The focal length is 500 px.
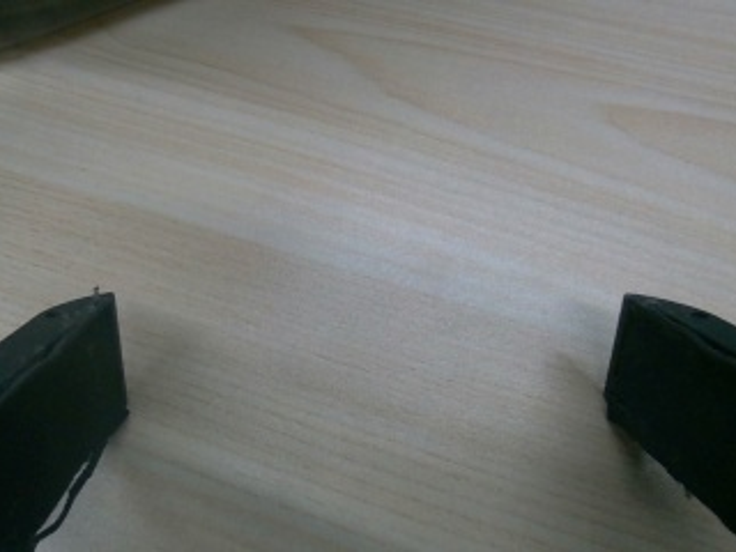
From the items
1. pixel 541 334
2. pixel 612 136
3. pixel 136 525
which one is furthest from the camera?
pixel 612 136

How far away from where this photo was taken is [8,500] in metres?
0.052

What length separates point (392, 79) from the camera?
136 mm

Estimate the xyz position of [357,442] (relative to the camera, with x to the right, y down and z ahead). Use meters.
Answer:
(-0.002, 0.031, 0.093)

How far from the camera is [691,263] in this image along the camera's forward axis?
0.117 metres

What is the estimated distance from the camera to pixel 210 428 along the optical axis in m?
0.091

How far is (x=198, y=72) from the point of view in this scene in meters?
0.132

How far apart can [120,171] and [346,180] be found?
0.055 m

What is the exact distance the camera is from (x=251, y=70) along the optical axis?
13.4 centimetres

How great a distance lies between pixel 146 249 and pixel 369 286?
1.97 inches

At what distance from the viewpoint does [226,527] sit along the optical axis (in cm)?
8.4

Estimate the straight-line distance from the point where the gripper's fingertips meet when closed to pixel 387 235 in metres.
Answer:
0.017

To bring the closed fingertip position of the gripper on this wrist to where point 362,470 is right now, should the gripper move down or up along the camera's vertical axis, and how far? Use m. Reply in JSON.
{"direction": "down", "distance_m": 0.029}

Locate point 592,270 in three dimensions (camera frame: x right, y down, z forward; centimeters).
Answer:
(4.8, -0.1, 11.4)

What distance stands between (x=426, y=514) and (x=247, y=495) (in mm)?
32

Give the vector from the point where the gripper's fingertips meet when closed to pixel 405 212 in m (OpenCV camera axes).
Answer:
(0.011, -0.021, 0.004)

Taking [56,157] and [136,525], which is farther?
[56,157]

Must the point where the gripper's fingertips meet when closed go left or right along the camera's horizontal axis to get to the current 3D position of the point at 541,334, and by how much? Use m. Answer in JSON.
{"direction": "right", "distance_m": 0.038}

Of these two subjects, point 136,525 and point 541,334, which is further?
point 541,334

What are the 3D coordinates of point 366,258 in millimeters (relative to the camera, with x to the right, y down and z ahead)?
(-1, -4, 111)

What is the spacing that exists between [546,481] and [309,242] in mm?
66

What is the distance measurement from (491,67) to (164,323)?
0.108m

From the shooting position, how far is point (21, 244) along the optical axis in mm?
105

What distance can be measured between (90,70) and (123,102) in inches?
0.66

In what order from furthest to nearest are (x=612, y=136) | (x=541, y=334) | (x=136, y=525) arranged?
1. (x=612, y=136)
2. (x=541, y=334)
3. (x=136, y=525)

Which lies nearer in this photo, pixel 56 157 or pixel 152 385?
pixel 152 385

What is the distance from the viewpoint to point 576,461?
0.095m
